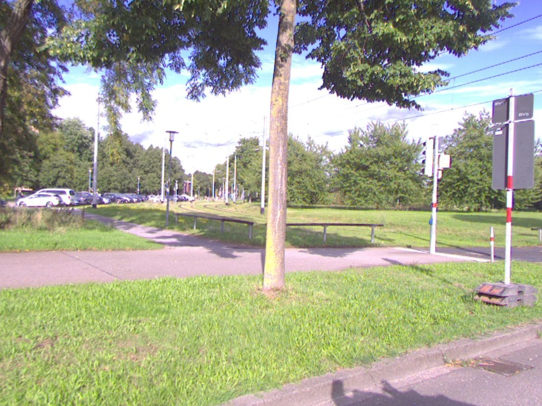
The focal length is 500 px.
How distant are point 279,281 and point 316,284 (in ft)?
2.17

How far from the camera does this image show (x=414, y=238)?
21.9 meters

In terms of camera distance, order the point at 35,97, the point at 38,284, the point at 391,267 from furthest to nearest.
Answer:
the point at 35,97, the point at 391,267, the point at 38,284

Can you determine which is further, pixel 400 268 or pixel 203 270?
pixel 400 268

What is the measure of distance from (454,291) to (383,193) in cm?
4595

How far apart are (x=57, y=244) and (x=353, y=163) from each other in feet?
151

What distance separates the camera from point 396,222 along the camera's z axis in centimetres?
3257

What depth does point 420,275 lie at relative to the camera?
10.0 m

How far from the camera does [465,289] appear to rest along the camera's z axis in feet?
27.7

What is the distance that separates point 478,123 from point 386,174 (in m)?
9.91

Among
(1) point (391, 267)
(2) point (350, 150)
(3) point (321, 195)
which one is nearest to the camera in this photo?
(1) point (391, 267)

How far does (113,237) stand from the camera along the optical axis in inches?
518

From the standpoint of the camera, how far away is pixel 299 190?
55.0 meters

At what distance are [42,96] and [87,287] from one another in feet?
48.6

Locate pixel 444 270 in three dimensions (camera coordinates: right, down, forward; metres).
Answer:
(3.54, 1.34, 10.71)

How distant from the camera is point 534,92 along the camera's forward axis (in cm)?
710

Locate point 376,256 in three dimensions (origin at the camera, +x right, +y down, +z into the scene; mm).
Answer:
(2764, 1366, 13632)

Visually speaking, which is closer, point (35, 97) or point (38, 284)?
point (38, 284)

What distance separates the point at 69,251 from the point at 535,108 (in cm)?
901

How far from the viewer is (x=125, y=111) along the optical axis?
1306 cm

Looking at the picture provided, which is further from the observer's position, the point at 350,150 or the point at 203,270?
the point at 350,150

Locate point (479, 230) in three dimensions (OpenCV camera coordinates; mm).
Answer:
(10068, 1276, 25463)

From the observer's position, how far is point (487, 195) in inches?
1930
